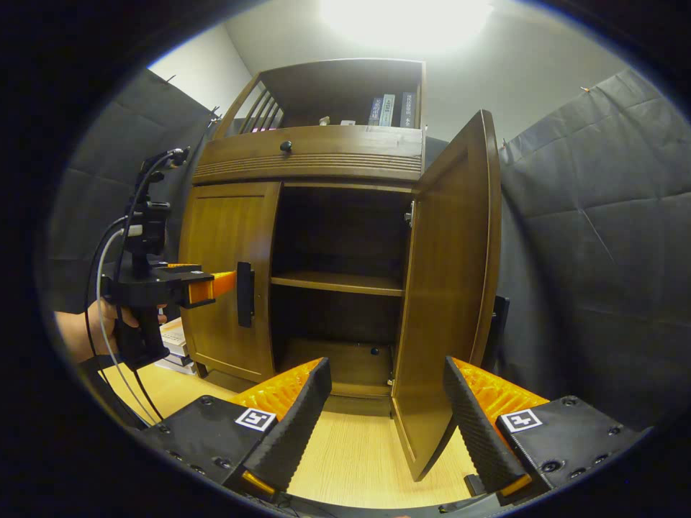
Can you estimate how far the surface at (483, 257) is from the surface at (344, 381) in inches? 18.1 in.
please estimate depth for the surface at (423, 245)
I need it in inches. 12.4 in.
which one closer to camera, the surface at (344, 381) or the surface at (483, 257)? The surface at (483, 257).
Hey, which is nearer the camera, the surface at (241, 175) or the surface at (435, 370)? The surface at (435, 370).
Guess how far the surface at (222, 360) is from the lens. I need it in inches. 17.5 in.
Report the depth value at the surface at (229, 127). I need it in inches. 19.8 in.
